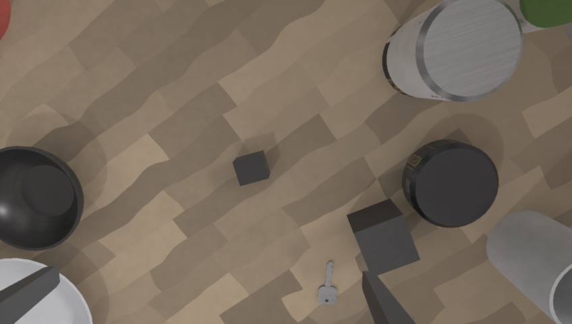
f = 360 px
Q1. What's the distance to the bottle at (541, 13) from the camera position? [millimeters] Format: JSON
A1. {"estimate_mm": 256}

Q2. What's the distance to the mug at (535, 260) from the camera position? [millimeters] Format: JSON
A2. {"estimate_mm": 321}

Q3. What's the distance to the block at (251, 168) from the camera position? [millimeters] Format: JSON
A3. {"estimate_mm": 361}

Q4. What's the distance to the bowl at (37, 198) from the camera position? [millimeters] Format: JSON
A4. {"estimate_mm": 394}

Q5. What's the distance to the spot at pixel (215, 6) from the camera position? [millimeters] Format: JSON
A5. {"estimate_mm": 353}

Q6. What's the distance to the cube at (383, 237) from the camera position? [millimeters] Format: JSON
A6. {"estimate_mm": 345}

